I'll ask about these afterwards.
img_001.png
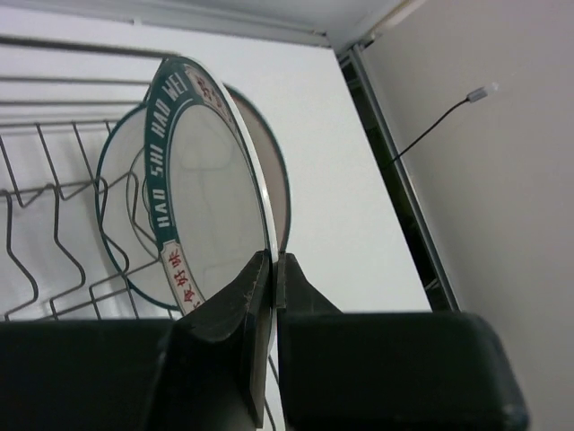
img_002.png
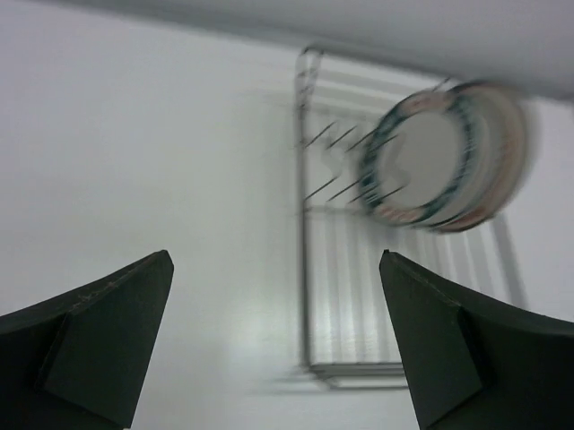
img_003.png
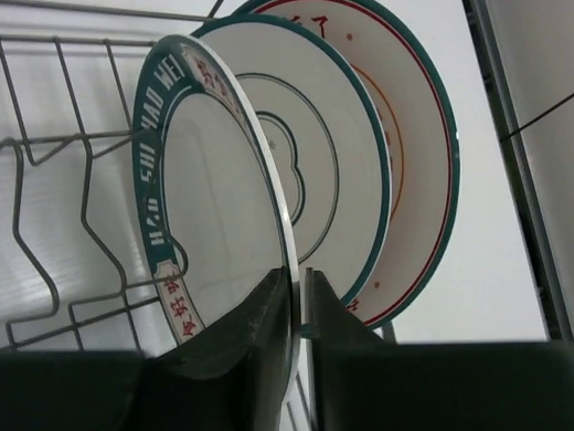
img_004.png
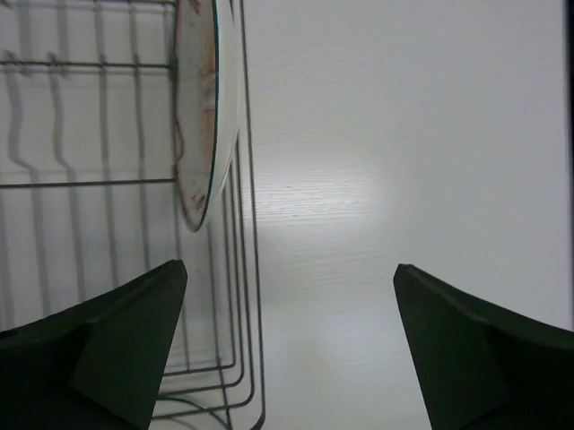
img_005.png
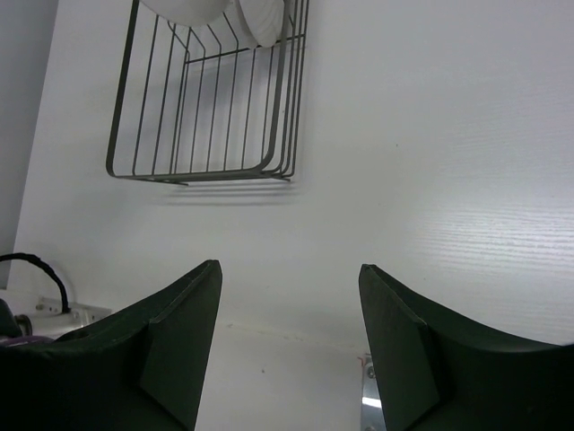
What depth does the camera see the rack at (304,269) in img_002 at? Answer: About 17.5 in.
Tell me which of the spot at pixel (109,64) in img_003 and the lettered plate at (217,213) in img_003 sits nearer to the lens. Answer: The lettered plate at (217,213) in img_003, by the look of it.
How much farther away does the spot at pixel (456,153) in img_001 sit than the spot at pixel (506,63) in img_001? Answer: I'd say 4.1 in.
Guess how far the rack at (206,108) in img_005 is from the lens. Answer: That's 21.3 in.
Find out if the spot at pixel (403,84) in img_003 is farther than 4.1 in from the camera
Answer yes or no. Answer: Yes.
